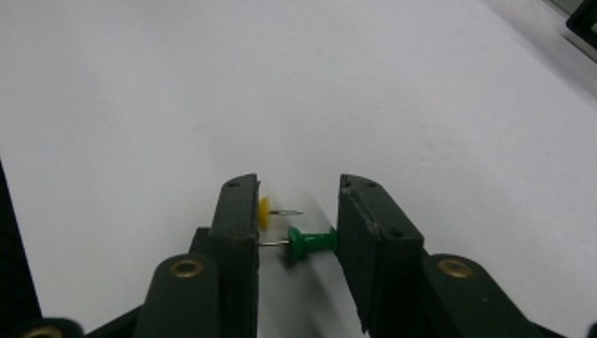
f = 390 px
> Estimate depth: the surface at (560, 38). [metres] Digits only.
0.155
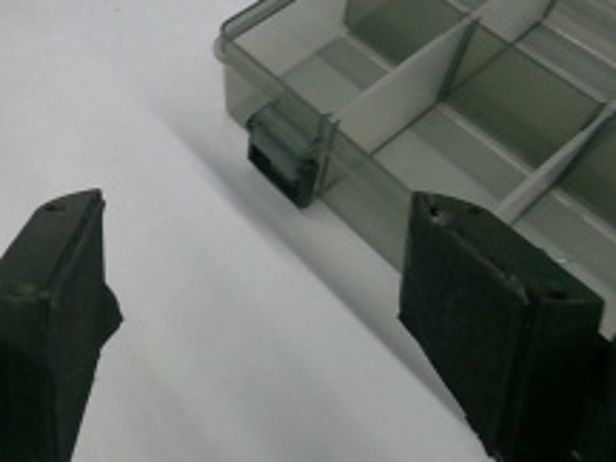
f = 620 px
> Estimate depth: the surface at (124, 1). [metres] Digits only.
0.249
